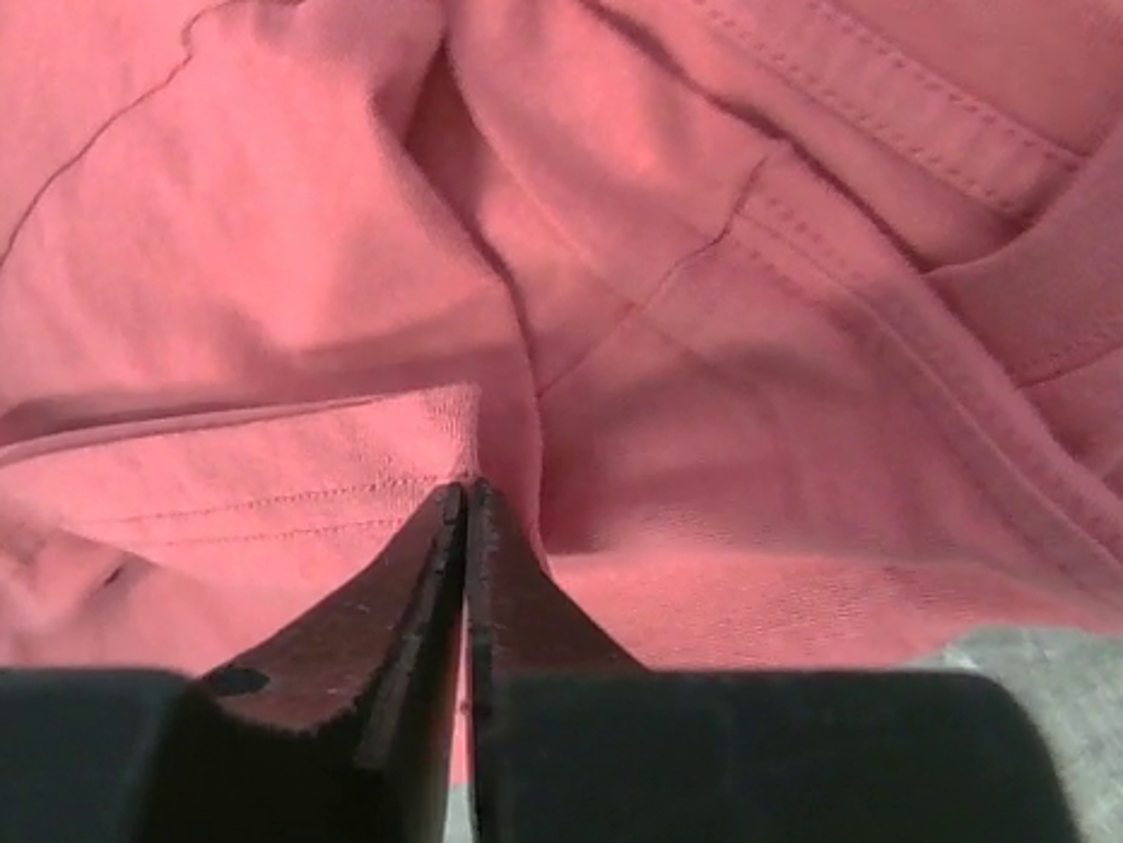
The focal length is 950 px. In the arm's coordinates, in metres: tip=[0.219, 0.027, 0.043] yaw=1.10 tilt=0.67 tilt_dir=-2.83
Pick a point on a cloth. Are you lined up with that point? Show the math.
Cloth: at (237, 181)
Spot straight below the gripper: (527, 458)
Offset right in the picture ~ -0.060 m
Offset up in the picture ~ 0.043 m
Picture right, in the arm's axes = (cos(yaw), sin(yaw)) = (cos(1.10), sin(1.10)) = (0.454, 0.891)
Picture up, in the arm's axes = (-sin(yaw), cos(yaw)) = (-0.891, 0.454)
Move = offset right * picture right + offset up * picture up = -0.060 * (0.454, 0.891) + 0.043 * (-0.891, 0.454) = (-0.066, -0.034) m
New position = tip + move = (0.219, 0.027) + (-0.066, -0.034) = (0.153, -0.007) m
Length of the move = sqrt((-0.066)**2 + (-0.034)**2) = 0.074 m
Lined up (within 0.02 m)? 0.074 >= 0.02, so no
